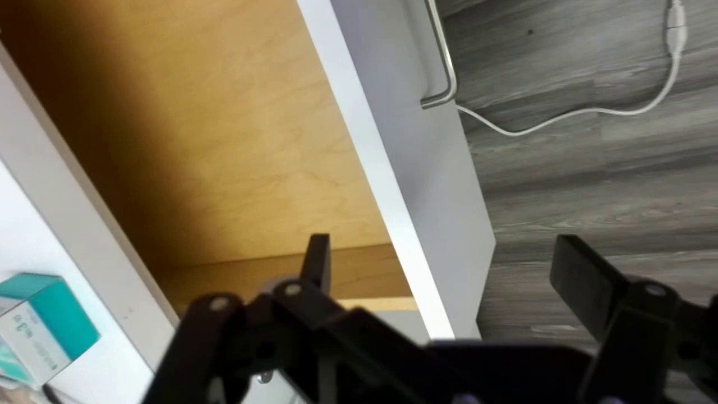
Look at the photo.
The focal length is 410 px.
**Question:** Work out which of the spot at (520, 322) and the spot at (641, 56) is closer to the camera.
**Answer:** the spot at (641, 56)

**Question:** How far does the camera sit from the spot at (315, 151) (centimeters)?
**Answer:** 37.8 centimetres

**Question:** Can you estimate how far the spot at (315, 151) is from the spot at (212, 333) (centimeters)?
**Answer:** 29.3 centimetres

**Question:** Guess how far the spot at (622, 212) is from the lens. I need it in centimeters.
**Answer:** 104.1 centimetres

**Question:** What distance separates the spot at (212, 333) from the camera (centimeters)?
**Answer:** 9.7 centimetres

